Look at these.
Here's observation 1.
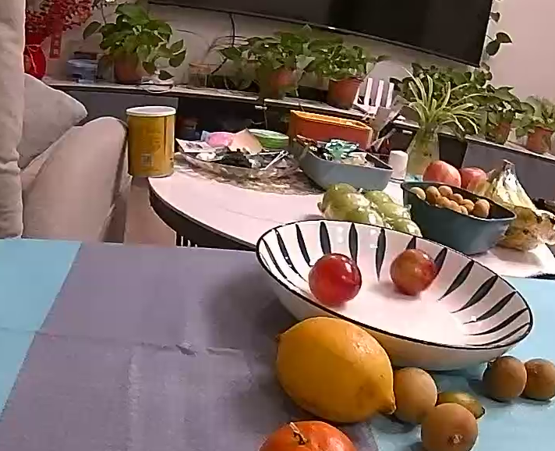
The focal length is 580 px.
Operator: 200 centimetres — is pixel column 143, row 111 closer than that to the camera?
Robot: yes
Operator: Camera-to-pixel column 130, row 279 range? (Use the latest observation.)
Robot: 37 centimetres
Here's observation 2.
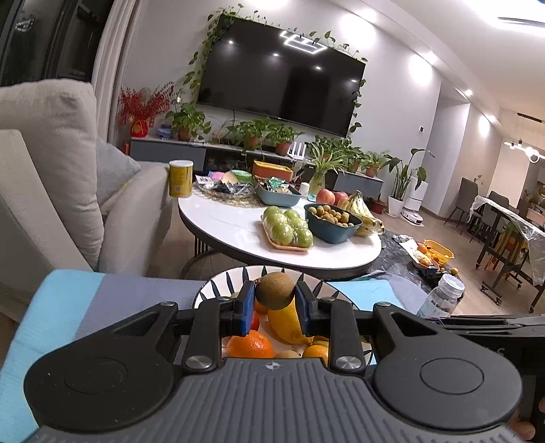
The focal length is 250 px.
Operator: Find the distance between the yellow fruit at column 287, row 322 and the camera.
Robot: 23 centimetres
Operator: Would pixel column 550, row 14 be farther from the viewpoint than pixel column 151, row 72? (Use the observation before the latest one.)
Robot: yes
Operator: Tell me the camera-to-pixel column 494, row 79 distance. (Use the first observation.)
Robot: 294 centimetres
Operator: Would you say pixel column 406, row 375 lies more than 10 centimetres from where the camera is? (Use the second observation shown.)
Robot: no
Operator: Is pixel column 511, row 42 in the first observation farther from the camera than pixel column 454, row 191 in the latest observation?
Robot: no
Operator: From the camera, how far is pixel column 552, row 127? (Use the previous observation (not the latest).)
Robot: 300 centimetres
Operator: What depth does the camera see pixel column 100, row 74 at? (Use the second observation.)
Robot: 139 centimetres
